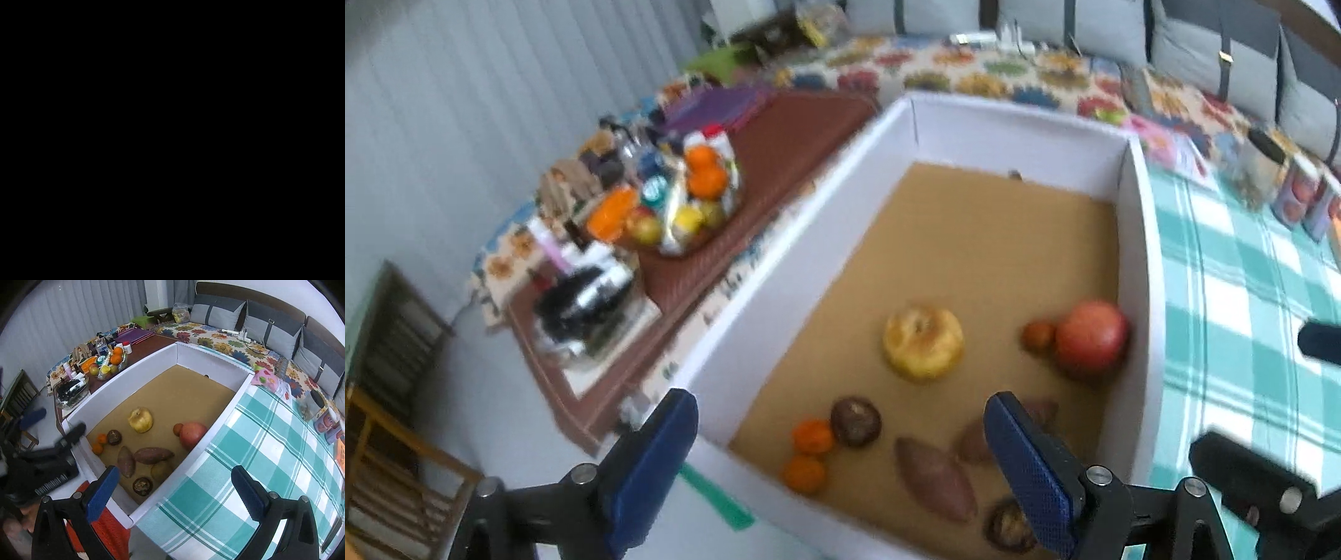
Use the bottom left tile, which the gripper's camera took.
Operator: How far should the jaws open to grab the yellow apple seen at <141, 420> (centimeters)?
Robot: Around 6 centimeters, I'd say.
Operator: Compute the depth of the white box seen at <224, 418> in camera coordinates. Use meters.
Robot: Close to 0.25 meters.
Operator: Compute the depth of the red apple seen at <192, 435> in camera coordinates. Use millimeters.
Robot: Maybe 276 millimeters.
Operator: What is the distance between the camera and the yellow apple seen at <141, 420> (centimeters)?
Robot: Around 32 centimeters.
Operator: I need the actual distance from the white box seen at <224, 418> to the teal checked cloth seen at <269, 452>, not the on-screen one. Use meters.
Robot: Just about 0.20 meters.
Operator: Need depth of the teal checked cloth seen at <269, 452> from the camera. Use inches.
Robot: Maybe 12 inches.
